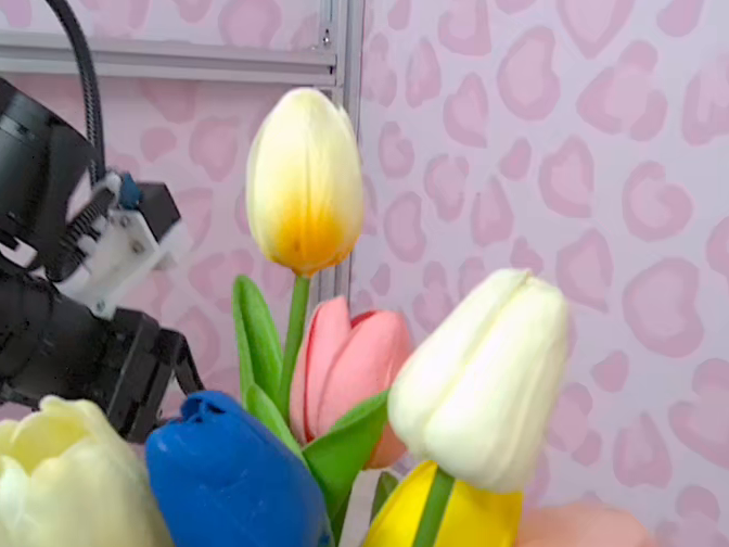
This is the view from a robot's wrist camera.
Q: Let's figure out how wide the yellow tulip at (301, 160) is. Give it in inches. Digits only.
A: 1.2
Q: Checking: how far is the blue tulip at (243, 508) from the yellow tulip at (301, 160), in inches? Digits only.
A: 3.4
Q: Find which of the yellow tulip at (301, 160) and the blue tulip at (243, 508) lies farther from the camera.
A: yellow tulip
